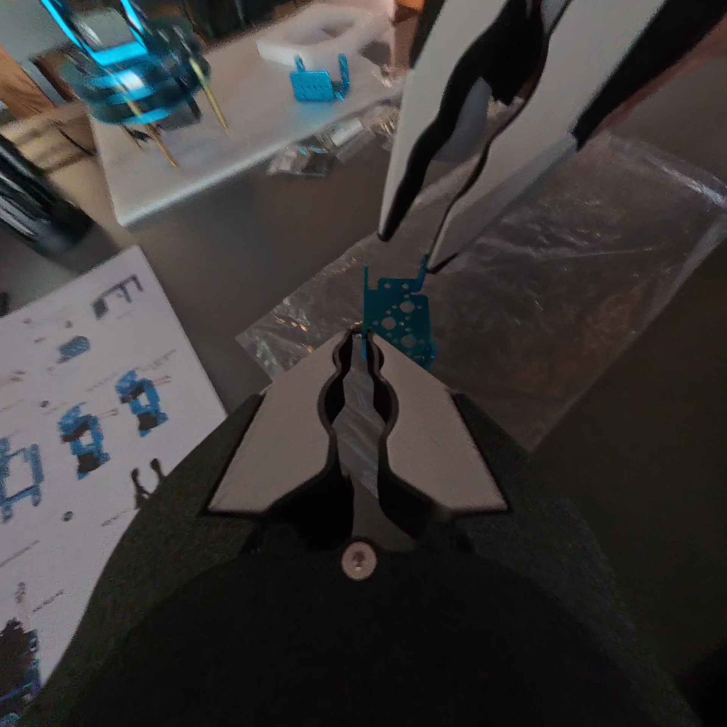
Q1. depth from camera for the blue bracket at (397, 319)
Measure in cm. Use a full sentence.
A1. The z-distance from the camera to the blue bracket at (397, 319) is 16.3 cm.

Q2. Could you estimate how far point (16, 481) is from the camera? Measure in cm. Use a full sentence.
A2. In camera coordinates, point (16, 481) has a depth of 18.5 cm.

Q3. If you stretched a string from the pale board at (197, 169) straight to the blue bracket at (397, 319), how long would it be? Measure in cm. Use a full sentence.
A3. The 3D distance between the pale board at (197, 169) and the blue bracket at (397, 319) comes to 28.2 cm.

